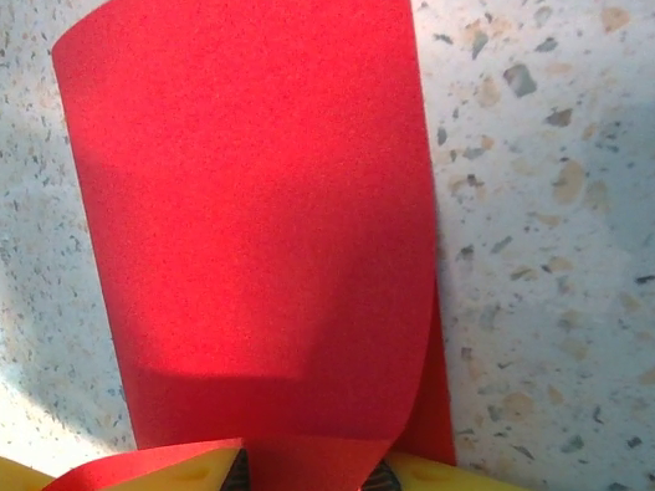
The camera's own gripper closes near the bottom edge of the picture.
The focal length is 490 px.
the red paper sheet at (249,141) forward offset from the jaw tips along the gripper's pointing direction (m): 0.030
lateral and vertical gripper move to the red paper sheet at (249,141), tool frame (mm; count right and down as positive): (-12, -57)
